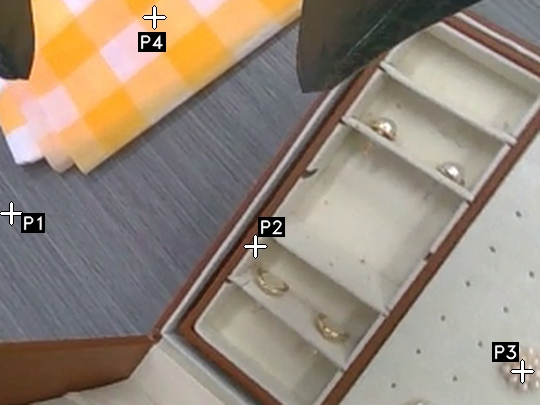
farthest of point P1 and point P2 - point P1
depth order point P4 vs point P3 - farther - point P4
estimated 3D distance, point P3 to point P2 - 10 centimetres
